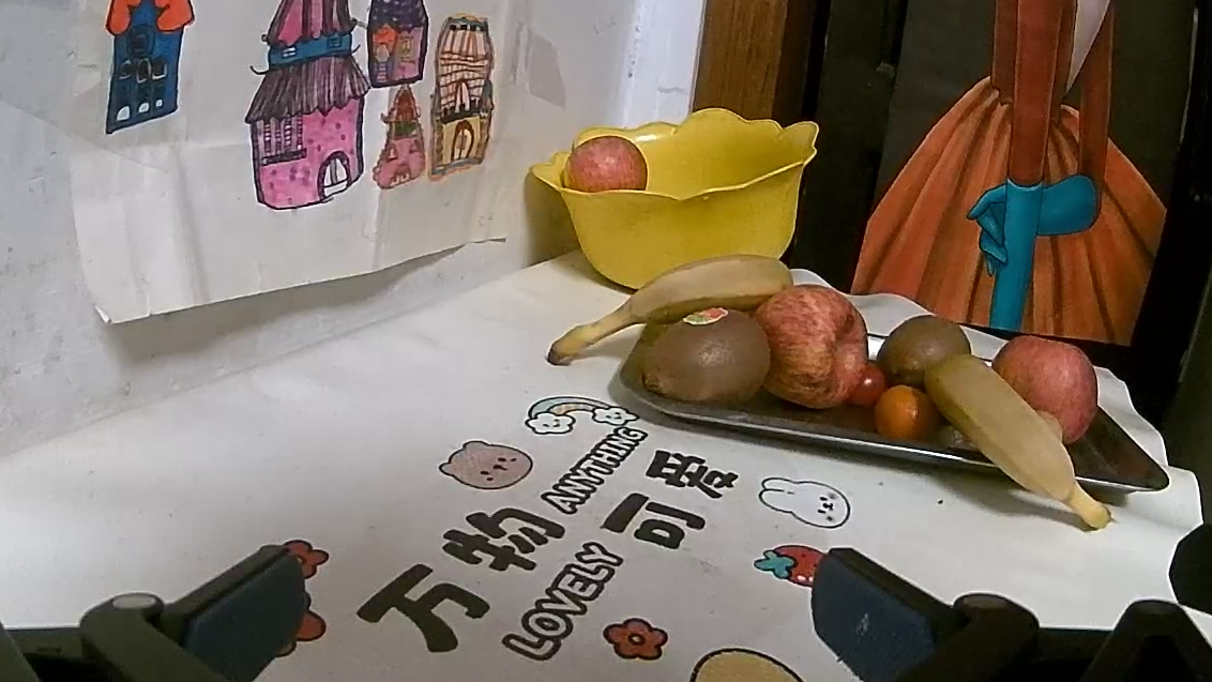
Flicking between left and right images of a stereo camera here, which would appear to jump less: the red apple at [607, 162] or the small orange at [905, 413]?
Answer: the red apple
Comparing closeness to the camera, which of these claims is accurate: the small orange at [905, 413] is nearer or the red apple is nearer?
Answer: the small orange is nearer
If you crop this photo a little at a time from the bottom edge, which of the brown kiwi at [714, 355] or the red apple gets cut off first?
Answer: the brown kiwi
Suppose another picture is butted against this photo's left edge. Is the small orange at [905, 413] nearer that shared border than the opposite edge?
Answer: no
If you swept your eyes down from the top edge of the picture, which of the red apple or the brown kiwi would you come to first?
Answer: the red apple
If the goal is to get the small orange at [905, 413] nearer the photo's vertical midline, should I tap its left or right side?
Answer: right
